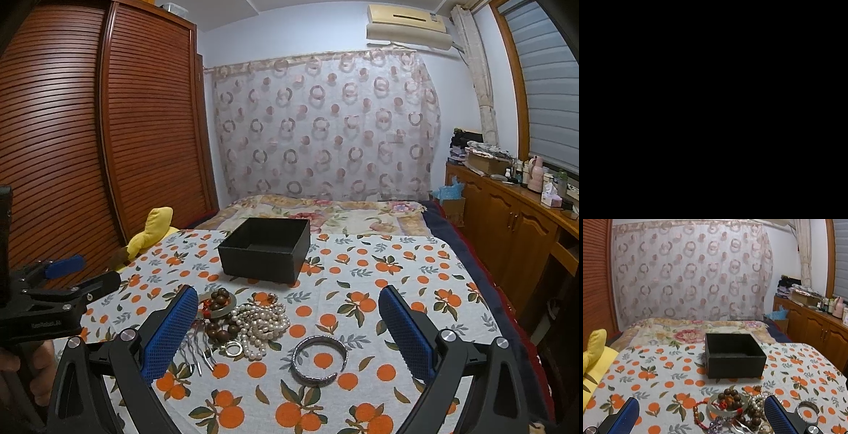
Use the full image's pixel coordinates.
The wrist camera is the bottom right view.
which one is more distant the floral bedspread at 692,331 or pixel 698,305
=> Pixel 698,305.
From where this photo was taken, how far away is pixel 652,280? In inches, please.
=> 77.8 inches.
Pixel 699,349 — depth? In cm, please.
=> 44.5 centimetres.
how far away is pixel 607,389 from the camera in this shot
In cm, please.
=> 25.2 centimetres.
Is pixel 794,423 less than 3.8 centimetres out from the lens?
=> Nope.
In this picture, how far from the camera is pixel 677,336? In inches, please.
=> 48.4 inches.
